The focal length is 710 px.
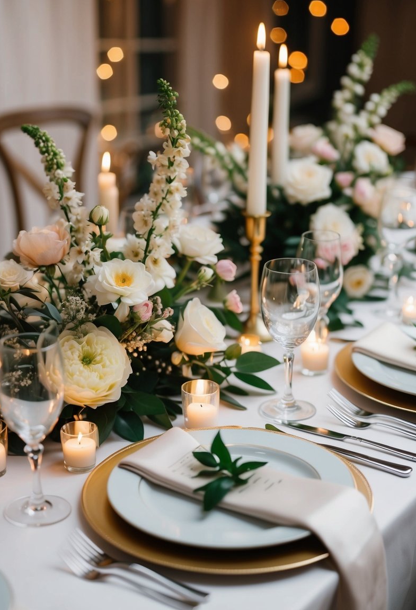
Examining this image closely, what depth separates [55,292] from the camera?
1.19 m

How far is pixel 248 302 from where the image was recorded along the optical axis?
157 centimetres

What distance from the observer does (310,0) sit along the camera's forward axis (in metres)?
4.86

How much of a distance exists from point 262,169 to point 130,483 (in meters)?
0.68

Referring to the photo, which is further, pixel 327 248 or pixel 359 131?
pixel 359 131

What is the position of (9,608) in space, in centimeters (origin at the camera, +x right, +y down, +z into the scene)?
(-19, 29, 67)

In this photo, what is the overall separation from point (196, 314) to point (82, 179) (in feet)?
7.63

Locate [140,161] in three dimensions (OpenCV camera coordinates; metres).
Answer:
(-0.35, -0.73, 3.60)

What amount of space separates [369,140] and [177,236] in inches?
35.2

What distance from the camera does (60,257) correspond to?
1.00m

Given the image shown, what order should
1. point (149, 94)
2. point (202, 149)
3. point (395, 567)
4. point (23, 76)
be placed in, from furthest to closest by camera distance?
point (149, 94), point (23, 76), point (202, 149), point (395, 567)

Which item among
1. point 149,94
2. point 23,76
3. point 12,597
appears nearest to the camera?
point 12,597

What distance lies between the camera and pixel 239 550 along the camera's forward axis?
74cm

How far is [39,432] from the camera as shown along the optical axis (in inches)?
30.6

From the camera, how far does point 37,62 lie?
10.7 feet

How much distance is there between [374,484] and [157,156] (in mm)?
546

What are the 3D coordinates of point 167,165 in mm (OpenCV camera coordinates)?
(-58, -200, 1012)

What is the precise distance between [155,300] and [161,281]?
32 mm

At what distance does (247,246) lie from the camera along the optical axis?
1681 millimetres

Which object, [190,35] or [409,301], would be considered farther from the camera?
[190,35]

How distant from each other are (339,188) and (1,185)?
6.53ft

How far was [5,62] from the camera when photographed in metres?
3.11

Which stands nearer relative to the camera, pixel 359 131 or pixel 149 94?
pixel 359 131
